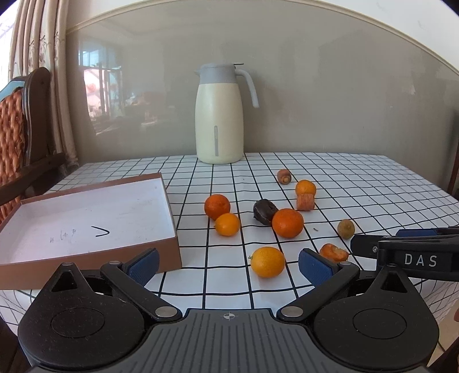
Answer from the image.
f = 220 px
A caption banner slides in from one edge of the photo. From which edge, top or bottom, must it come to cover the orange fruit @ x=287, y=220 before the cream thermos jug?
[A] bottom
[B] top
A
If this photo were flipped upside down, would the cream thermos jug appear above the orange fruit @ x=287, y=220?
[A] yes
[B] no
B
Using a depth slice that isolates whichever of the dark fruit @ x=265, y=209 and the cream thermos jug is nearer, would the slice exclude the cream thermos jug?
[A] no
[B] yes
B
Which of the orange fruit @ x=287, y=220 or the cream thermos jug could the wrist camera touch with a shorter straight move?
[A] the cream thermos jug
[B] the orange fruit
B
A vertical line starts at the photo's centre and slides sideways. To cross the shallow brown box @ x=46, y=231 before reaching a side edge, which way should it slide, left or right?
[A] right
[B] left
B
